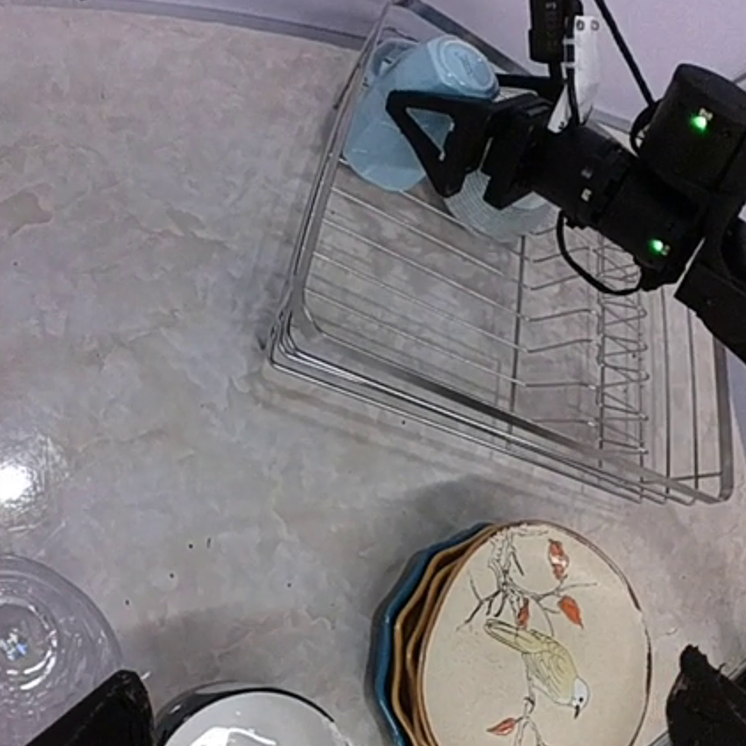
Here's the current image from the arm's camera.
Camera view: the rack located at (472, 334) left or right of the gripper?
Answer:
right
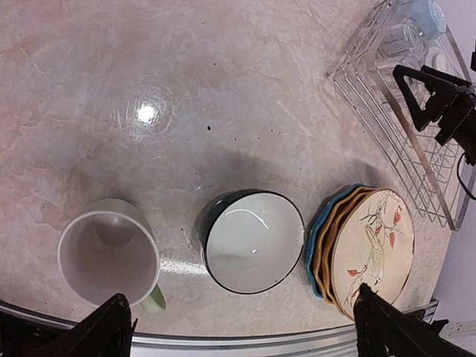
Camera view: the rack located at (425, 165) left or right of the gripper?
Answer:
right
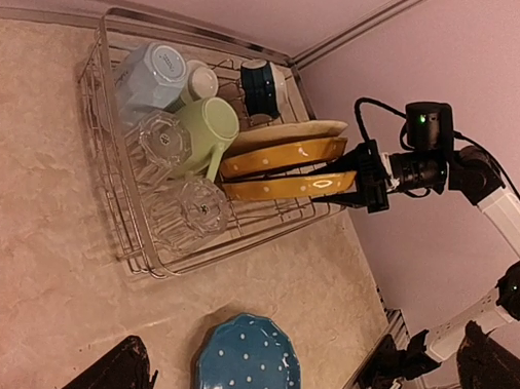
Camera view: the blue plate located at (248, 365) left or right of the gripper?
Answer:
left
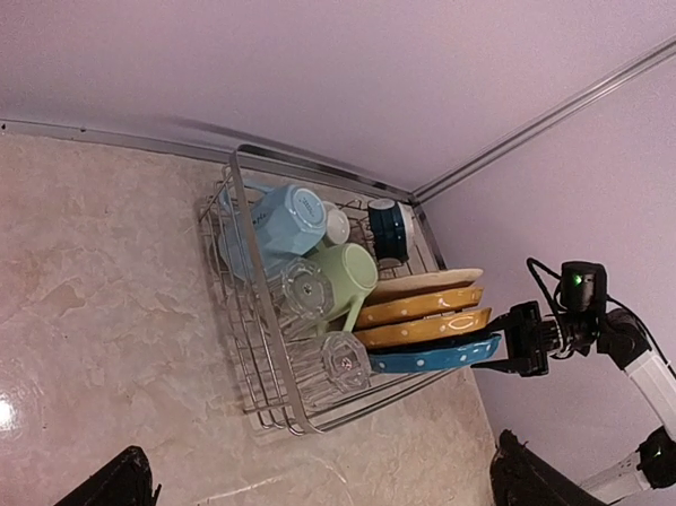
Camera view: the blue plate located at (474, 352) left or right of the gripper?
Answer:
right
